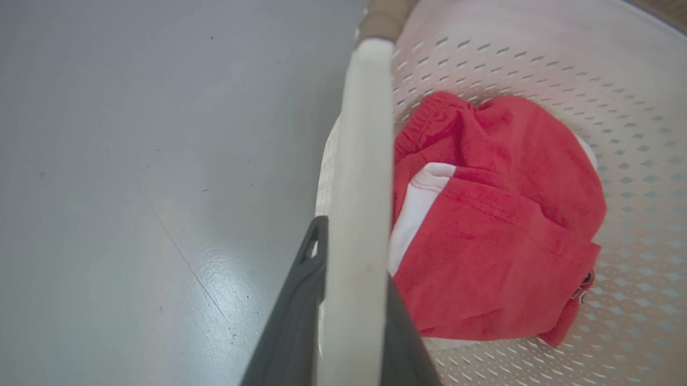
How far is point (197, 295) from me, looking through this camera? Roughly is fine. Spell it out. Eighteen centimetres
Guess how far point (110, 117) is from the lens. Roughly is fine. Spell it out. Eighteen centimetres
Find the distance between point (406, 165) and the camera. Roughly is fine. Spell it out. Sixteen centimetres
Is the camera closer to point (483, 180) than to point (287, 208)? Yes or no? Yes
